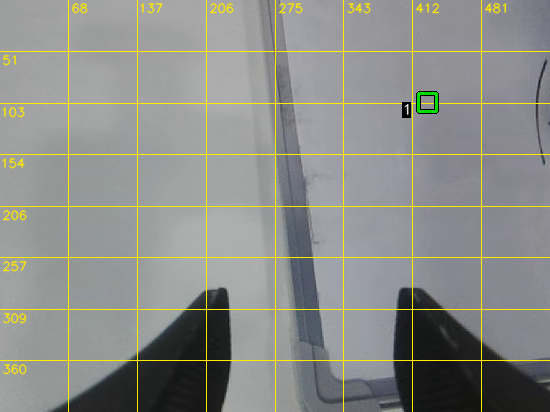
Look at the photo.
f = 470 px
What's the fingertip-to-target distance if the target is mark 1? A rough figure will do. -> Roughly 32 cm
